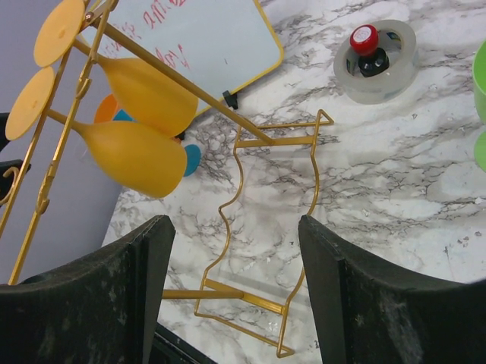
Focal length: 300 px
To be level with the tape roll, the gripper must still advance 27.7 cm.
